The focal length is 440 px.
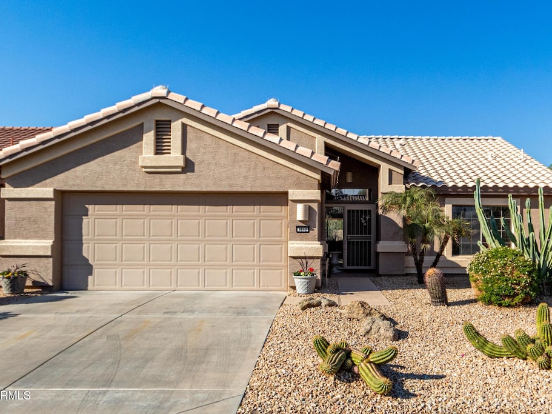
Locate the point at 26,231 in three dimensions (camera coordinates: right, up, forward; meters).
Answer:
(-5.98, -0.59, 10.52)

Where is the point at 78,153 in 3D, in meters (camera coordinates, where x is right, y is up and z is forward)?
(-4.74, 1.30, 10.55)

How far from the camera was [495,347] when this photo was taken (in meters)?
5.72

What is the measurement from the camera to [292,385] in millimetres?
4940

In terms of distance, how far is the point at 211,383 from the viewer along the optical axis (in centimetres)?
503

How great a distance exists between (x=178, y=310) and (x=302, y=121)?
7953 millimetres

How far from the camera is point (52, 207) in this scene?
10499mm

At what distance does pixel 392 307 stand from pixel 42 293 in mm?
7985

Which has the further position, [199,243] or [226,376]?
[199,243]

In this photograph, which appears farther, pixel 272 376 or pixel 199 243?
pixel 199 243

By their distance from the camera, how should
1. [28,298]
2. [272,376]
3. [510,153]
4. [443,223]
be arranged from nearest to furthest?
[272,376] → [28,298] → [443,223] → [510,153]

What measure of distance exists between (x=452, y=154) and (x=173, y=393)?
15.1 m

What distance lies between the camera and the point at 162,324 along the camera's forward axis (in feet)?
24.7

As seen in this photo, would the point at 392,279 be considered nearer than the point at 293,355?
No

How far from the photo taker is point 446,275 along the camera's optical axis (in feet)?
45.1

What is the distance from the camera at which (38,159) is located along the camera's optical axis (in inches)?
414

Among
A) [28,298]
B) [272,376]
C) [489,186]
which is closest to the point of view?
[272,376]

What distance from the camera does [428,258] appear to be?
13.6m

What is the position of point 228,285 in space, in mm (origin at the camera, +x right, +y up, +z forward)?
(-1175, -1917, 10818)

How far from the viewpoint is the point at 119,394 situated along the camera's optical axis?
4.77 metres

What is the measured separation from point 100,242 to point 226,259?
314cm

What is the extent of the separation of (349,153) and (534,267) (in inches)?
251

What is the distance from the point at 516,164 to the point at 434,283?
9.13 m
